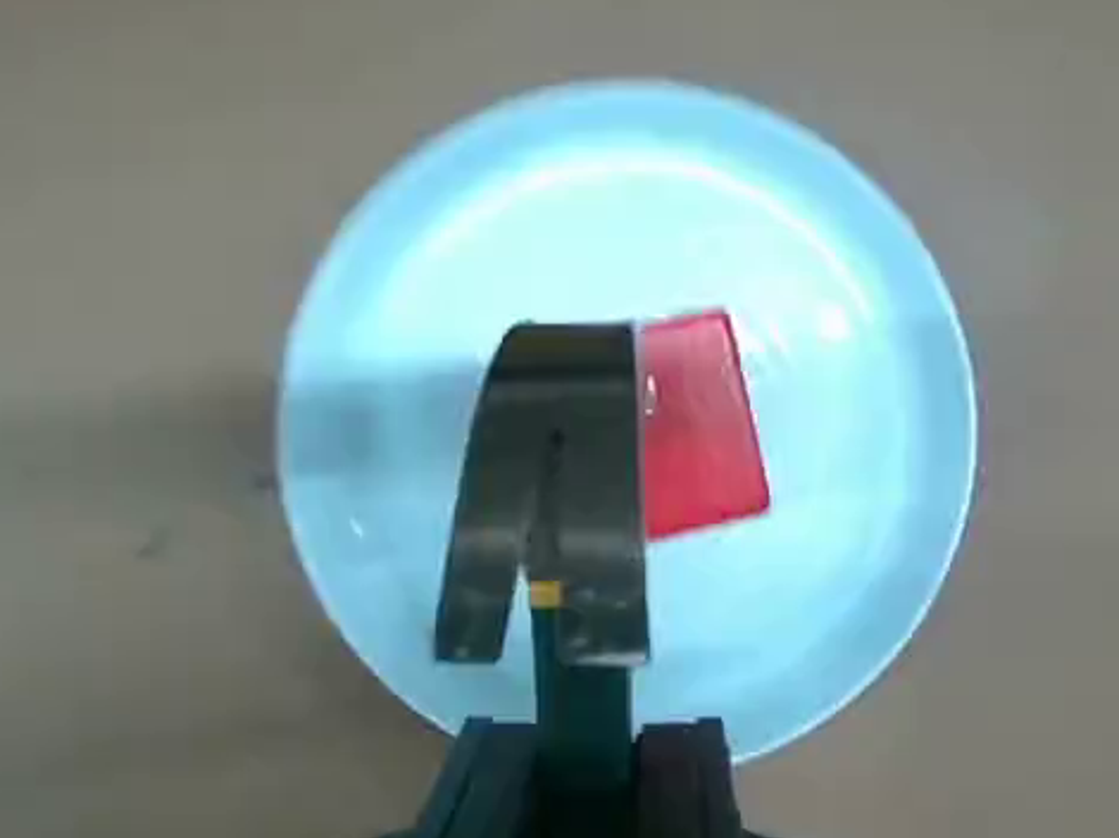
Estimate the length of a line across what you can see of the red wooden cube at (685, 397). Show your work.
Actual span: about 5.1 cm
Endpoints: (669, 317), (711, 528)
Span in pixels = sqrt((711 - 669)^2 + (528 - 317)^2) = 215 px
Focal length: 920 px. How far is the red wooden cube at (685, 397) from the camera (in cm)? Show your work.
Distance from the camera = focal length * actual span / span in pixels = 920 * 5.1 / 215 = 21.8 cm
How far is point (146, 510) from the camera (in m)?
0.258
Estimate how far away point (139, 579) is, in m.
0.259
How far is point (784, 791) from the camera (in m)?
0.283
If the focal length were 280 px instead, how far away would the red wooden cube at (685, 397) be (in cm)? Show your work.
Distance from the camera = focal length * actual span / span in pixels = 280 * 5.1 / 215 = 6.6 cm
